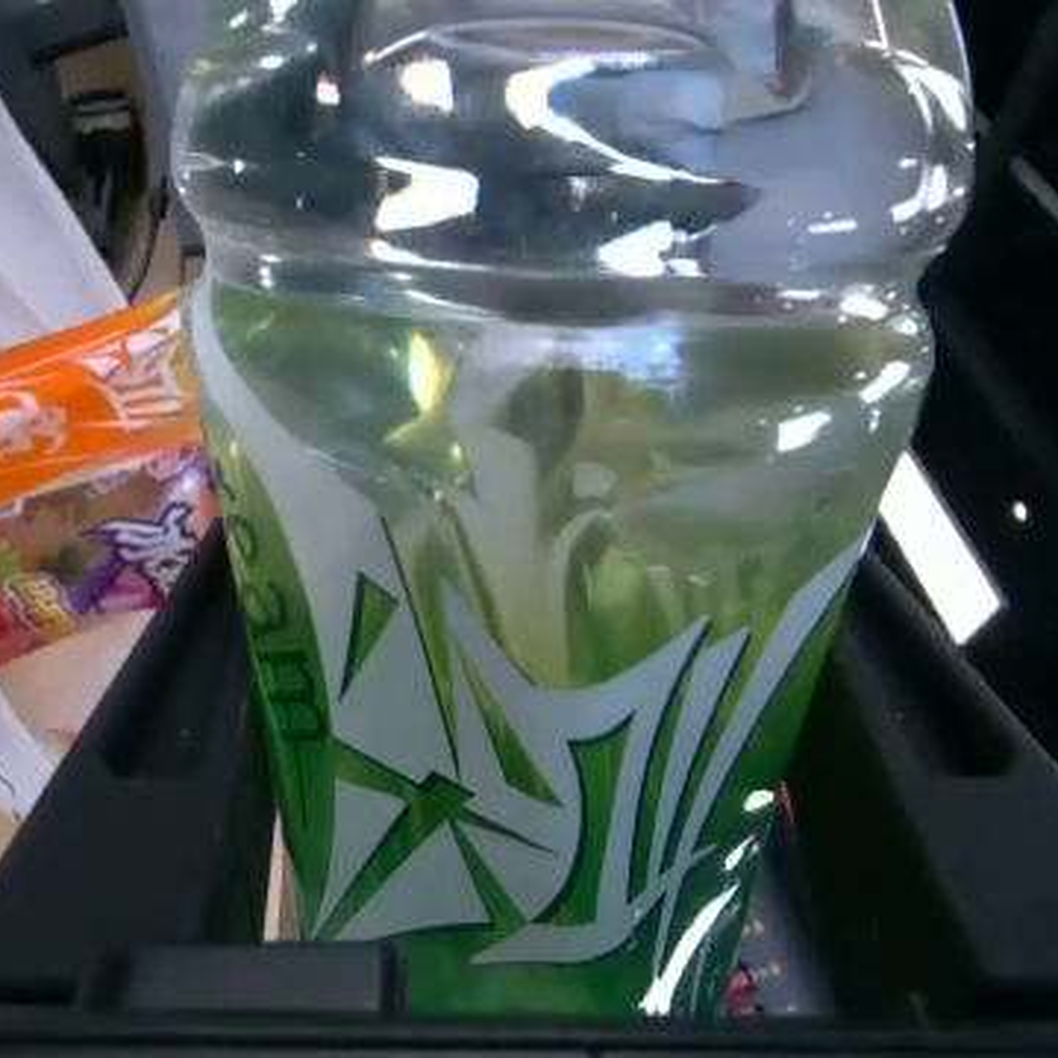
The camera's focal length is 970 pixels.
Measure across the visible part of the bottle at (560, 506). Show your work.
Actual size: about 5.4 cm
Edges: (224, 506), (874, 506)
Apparent size = 874 - 224 = 650 px
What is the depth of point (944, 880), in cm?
7.0
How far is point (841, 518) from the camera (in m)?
0.078
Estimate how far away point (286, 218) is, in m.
0.075
